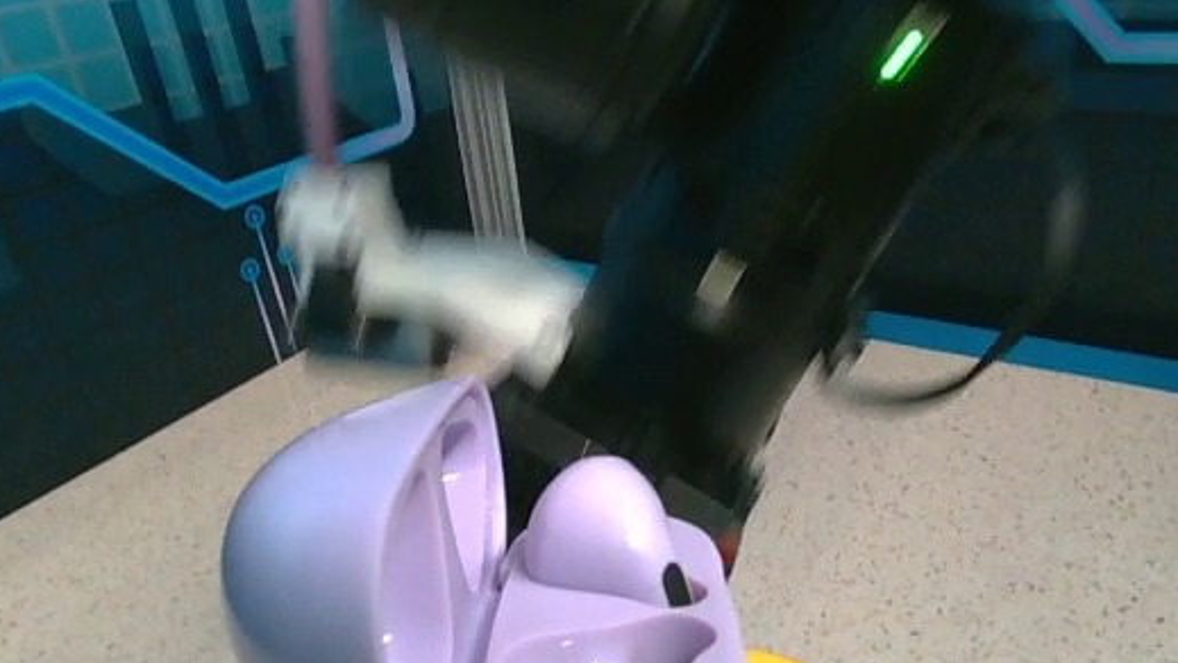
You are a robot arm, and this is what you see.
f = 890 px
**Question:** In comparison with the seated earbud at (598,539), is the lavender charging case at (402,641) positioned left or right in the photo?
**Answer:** left

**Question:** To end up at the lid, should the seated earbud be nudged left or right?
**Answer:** left

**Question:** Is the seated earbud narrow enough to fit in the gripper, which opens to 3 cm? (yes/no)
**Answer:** Yes

